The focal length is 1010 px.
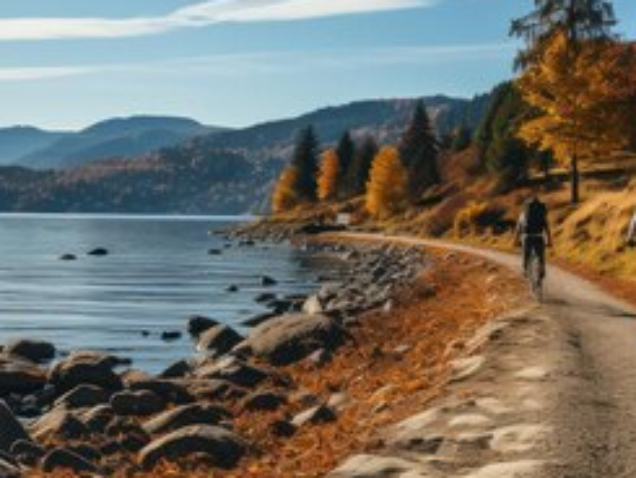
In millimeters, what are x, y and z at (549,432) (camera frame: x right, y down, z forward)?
(2025, 1702, 9007)

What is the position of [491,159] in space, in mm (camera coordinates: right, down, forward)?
(13279, -6073, 78226)

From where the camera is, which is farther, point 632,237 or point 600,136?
point 600,136

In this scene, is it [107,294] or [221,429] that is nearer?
[221,429]

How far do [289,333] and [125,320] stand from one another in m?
15.8

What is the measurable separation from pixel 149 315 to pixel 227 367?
61.8ft

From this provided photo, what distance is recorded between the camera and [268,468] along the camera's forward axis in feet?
31.7

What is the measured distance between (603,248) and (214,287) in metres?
20.1

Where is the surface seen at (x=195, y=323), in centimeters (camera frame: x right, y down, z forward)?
(-367, 253, 3014)

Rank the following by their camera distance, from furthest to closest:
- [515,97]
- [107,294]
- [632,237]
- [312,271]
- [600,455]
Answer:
[515,97], [312,271], [107,294], [632,237], [600,455]

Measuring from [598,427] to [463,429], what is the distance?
121cm

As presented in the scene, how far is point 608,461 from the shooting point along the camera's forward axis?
8104 mm

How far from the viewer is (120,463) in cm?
1121

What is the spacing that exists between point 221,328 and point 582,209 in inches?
857

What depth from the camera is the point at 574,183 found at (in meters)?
49.9

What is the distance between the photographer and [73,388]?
18.2m

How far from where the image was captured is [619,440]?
348 inches

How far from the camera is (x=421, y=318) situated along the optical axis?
22713 millimetres

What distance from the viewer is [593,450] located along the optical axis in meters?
8.41

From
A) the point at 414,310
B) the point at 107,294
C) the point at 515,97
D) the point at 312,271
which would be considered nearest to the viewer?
the point at 414,310

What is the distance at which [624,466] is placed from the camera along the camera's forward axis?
7.96 metres

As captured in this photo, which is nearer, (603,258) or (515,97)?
(603,258)

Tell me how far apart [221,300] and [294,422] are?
2878 centimetres
